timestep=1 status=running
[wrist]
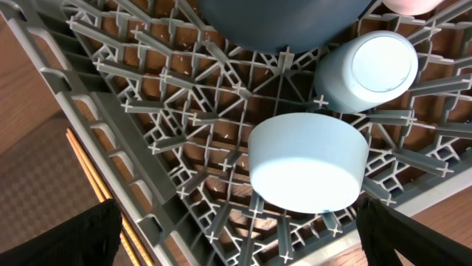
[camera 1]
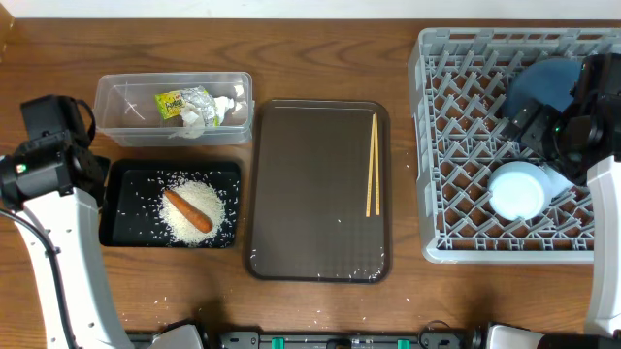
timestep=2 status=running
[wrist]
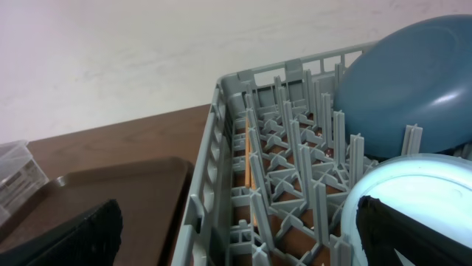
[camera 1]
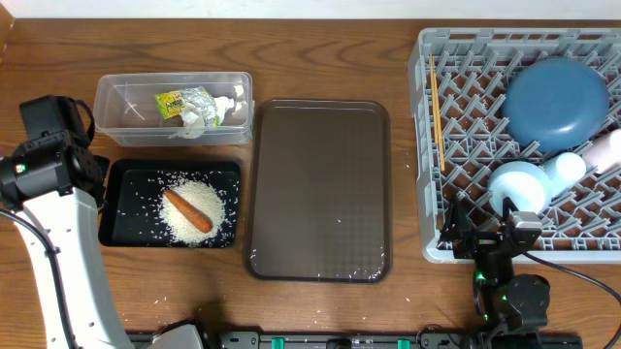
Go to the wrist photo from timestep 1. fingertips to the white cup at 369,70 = 0.17 m
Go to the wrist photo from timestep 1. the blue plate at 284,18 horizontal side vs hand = right
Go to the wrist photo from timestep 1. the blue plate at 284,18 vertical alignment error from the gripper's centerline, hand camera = 0.07 m up
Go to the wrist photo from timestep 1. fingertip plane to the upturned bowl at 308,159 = 0.09 m
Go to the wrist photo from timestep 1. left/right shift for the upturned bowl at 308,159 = 0.06 m right
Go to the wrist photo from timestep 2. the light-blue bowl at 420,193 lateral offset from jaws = 0.12 m right
